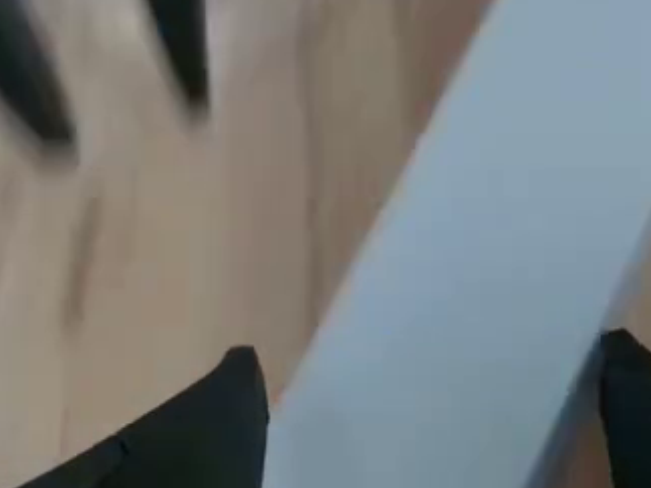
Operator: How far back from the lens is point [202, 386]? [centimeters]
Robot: 8.7 centimeters
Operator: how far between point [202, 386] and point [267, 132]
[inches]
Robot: 2.6 inches
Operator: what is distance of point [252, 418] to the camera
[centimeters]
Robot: 9.2 centimeters
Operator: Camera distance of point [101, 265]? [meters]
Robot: 0.153 meters
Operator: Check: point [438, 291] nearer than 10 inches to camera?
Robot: Yes
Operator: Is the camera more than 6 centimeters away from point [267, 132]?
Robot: Yes
